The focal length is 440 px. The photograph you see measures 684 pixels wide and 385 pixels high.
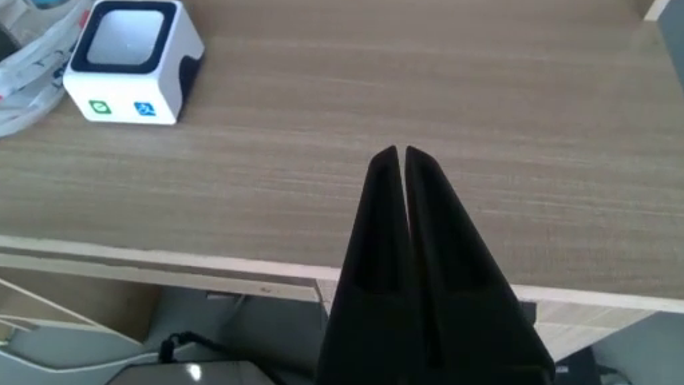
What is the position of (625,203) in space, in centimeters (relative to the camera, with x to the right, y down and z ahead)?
(26.0, 1.0, 38.3)

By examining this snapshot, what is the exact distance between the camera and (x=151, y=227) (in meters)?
0.389

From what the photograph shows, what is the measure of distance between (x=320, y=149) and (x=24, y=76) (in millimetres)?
291

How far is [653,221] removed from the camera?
37.2cm

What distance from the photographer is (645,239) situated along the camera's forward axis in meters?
0.363

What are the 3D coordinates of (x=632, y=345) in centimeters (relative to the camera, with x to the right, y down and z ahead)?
(72.2, 38.1, 104.3)

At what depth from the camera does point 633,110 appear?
0.441 meters

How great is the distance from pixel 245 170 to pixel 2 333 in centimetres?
104.0

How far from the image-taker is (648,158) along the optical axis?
40.8cm

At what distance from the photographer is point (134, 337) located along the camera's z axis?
3.423 ft

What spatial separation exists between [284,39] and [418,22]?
16.8cm

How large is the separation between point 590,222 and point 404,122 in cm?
19.7

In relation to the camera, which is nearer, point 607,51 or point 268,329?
point 607,51

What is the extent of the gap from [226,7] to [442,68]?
29.4 cm

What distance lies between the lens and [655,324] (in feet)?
3.498

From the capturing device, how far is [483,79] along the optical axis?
473mm

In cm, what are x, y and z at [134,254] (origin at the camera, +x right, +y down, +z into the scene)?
(-18.1, 5.4, 38.7)

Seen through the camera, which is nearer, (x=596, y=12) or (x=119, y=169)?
(x=119, y=169)

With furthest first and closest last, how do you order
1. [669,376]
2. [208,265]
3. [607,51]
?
[669,376] > [607,51] > [208,265]

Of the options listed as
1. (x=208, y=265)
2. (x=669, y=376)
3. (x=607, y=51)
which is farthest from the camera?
(x=669, y=376)

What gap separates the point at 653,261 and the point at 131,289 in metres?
1.004

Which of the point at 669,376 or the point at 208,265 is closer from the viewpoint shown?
the point at 208,265

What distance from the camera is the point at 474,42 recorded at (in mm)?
510
